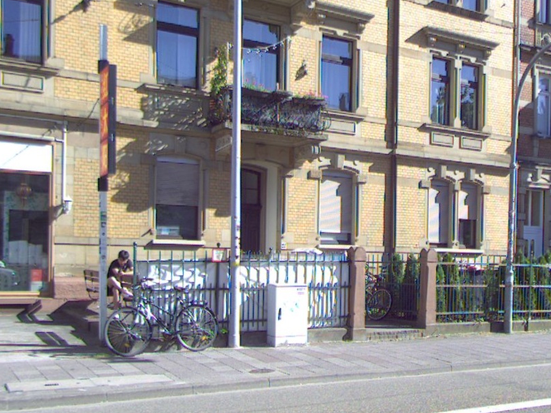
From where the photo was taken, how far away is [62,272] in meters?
15.5

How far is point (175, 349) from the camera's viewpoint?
10.0m

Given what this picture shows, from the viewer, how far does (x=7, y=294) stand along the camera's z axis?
14896 mm

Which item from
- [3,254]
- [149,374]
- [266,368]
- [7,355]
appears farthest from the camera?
[3,254]

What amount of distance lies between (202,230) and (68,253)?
330cm

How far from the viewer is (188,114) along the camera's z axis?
17265mm

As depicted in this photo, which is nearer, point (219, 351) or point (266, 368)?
point (266, 368)

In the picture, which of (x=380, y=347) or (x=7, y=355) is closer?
(x=7, y=355)

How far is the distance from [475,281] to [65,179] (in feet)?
30.9

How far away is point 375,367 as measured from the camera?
9182 mm

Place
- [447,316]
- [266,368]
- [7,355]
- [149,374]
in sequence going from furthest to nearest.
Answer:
[447,316] → [7,355] → [266,368] → [149,374]

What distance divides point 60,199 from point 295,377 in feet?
29.6

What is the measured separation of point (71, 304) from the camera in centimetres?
1480

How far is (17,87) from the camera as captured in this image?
15411mm

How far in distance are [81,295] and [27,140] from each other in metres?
3.49

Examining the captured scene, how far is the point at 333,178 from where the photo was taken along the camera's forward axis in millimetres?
19354

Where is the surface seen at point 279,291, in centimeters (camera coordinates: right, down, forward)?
(7, 134, 1104)

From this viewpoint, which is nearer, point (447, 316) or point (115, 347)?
point (115, 347)

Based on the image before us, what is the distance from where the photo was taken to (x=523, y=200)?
23805 mm

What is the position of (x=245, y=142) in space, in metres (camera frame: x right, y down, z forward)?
(-0.76, -1.58, 17.91)

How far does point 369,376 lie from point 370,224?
11251 mm

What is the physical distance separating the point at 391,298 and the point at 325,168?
20.1ft

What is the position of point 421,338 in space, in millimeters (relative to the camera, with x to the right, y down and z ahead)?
(2598, 2249, 11746)
